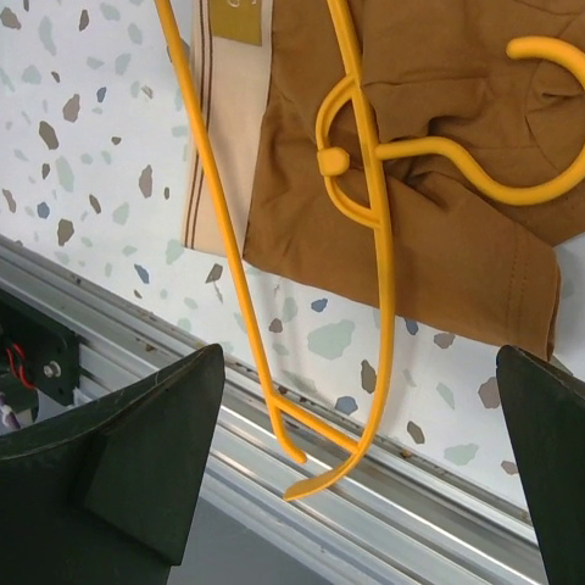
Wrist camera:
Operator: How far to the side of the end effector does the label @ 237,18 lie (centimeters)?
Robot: 6cm left.
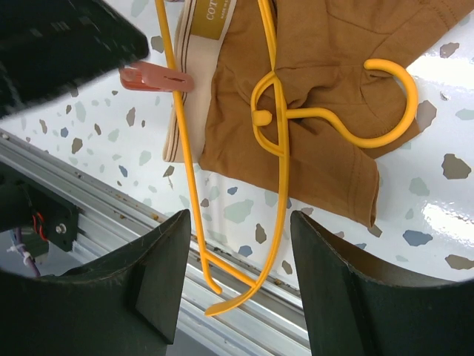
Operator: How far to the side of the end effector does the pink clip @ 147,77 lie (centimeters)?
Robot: 6cm left.
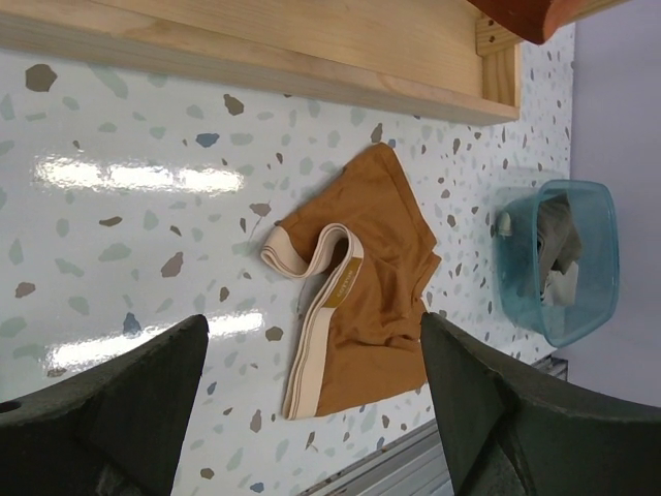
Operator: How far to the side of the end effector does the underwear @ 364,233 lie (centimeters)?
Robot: 4cm right.
